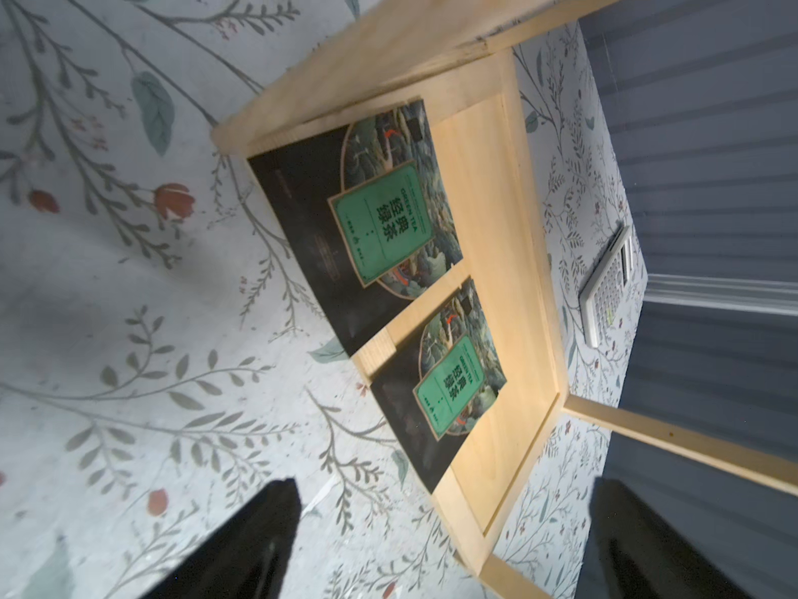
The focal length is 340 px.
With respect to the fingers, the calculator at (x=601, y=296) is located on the right.
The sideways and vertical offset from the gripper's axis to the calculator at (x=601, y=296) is 19.8 centimeters to the right and 9.4 centimeters down.
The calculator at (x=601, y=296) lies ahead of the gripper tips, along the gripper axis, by 31.4 centimeters.
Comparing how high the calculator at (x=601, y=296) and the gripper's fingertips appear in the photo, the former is higher.
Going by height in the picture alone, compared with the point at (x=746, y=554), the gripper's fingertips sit higher.
